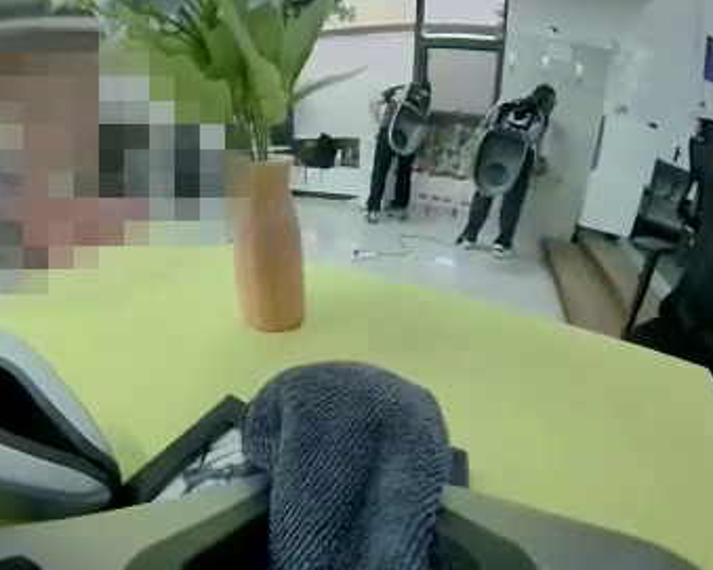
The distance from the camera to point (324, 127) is 3.95 m.
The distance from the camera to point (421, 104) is 2.81 m.
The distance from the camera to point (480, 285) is 2.15 m.
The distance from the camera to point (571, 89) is 2.30 m.
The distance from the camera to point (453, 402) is 0.20 m.
